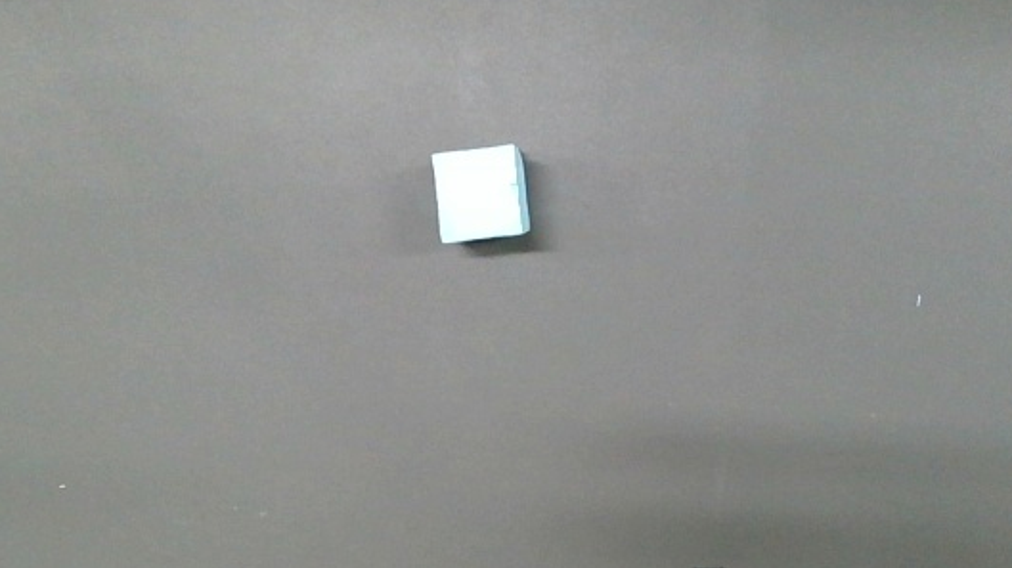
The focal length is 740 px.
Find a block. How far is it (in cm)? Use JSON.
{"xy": [477, 182], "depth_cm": 51.4}
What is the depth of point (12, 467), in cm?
64.6
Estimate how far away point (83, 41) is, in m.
0.582
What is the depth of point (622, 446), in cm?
58.4
